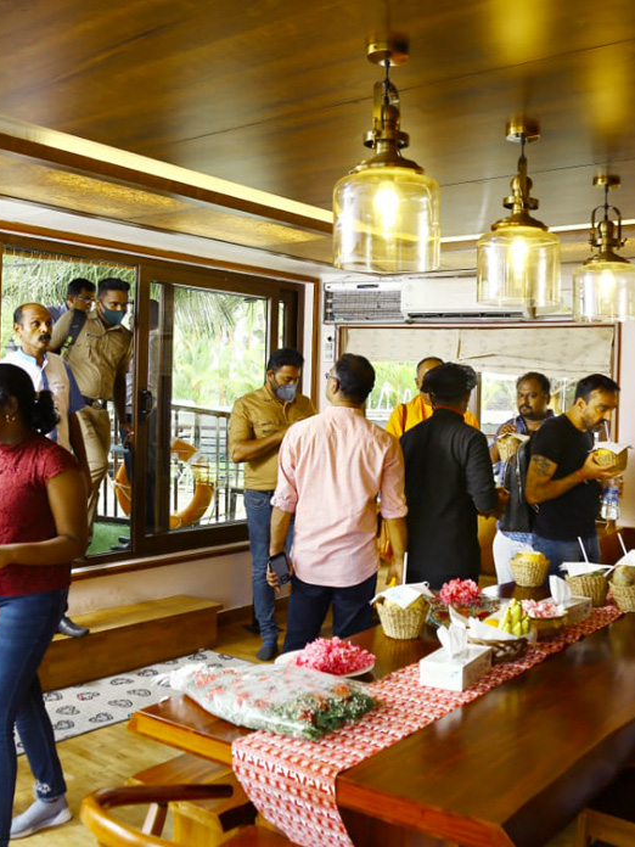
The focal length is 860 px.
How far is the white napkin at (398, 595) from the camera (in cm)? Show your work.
Endpoints: (373, 602), (430, 591)
True span ≈ 17.0 cm
Span in the image = √((430 - 373)² + (602 - 591)²) = 58 px
Distance = focal length × true span / span in the image = 860 × 17.0 / 58 = 252.1 cm
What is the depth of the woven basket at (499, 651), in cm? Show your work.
Endpoints: (470, 643), (527, 640)
True span ≈ 15.7 cm
Span in the image = √((527 - 470)² + (643 - 640)²) = 57 px
Distance = focal length × true span / span in the image = 860 × 15.7 / 57 = 236.9 cm
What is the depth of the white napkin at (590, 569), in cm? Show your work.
Endpoints: (561, 570), (613, 567)
True span ≈ 19.0 cm
Span in the image = √((613 - 561)² + (570 - 567)²) = 52 px
Distance = focal length × true span / span in the image = 860 × 19.0 / 52 = 314.2 cm
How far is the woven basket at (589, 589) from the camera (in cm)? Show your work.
Endpoints: (565, 580), (608, 580)
True span ≈ 15.2 cm
Span in the image = 608 - 565 = 43 px
Distance = focal length × true span / span in the image = 860 × 15.2 / 43 = 304.0 cm
